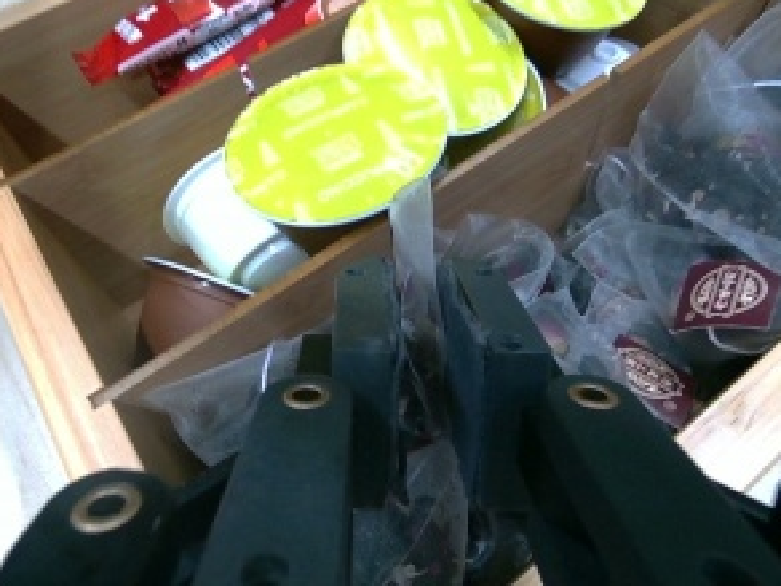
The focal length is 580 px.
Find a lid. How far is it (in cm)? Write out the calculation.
Position in the image: (423, 30)
Edges: (370, 0), (516, 102)
Span in pixels = √((516 − 370)² + (102 − 0)²) = 178 px
Real span ≈ 5.2 cm
Depth = focal length × real span / span in pixels = 580 × 5.2 / 178 = 16.9 cm
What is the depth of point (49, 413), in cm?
11.0
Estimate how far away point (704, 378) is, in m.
0.132
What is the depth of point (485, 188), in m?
0.142
